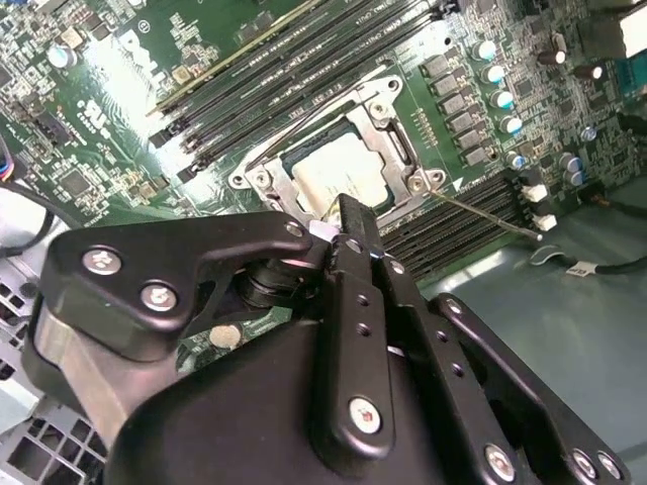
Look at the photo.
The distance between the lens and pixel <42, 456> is 213 mm.
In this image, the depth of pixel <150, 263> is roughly 75 mm.
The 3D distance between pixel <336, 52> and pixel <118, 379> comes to 176 mm.
